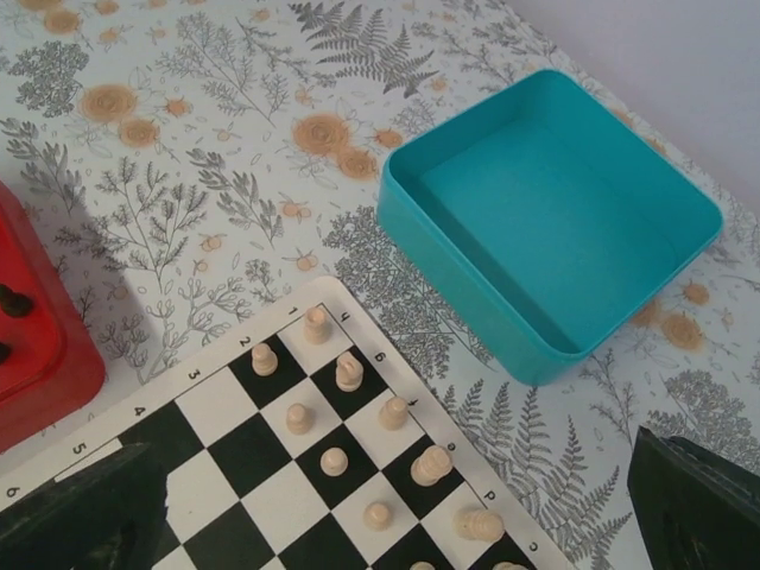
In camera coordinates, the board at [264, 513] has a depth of 292 mm.
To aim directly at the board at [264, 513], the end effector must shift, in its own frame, down.
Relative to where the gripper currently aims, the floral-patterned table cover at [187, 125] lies 181 mm to the left and 16 mm up.
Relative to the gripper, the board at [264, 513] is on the left.
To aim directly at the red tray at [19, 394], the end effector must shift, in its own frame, down.
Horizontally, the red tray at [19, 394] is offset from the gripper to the left.
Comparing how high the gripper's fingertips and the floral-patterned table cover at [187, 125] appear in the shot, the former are lower.
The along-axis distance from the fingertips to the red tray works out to 133 mm.
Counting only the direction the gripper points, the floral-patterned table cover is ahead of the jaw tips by 348 mm.
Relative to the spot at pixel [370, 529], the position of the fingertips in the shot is higher.
